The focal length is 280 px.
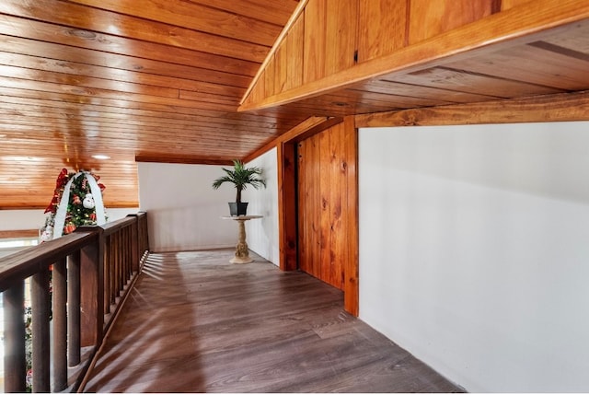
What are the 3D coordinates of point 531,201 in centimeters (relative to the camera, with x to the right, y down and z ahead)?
(93, 1, 108)

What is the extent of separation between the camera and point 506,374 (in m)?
1.17

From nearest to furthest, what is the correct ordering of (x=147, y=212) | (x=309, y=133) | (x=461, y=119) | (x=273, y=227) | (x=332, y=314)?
(x=461, y=119) < (x=332, y=314) < (x=309, y=133) < (x=273, y=227) < (x=147, y=212)

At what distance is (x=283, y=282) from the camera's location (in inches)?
117

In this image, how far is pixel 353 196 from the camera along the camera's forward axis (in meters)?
2.09

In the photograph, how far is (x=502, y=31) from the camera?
62cm

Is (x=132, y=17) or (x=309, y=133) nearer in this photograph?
(x=132, y=17)

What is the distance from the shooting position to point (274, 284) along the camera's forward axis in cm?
288

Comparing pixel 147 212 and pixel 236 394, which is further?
pixel 147 212

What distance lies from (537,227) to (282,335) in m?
1.51

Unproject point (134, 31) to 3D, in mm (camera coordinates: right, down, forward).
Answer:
(-863, -895, 1494)

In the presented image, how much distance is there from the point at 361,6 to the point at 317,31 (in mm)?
326

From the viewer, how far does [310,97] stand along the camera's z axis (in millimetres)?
1409

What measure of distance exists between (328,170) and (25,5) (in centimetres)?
232

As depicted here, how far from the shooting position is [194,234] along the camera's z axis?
5199 millimetres

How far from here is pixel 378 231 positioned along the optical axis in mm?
1882

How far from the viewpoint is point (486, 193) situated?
1234mm

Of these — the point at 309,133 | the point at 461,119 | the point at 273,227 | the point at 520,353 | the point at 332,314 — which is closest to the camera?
the point at 520,353

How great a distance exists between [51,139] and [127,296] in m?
2.30

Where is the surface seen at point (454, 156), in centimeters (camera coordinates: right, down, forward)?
(79, -20, 137)

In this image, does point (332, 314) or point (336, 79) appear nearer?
point (336, 79)

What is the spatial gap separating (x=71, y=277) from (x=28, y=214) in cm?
619

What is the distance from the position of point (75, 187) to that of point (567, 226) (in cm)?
374
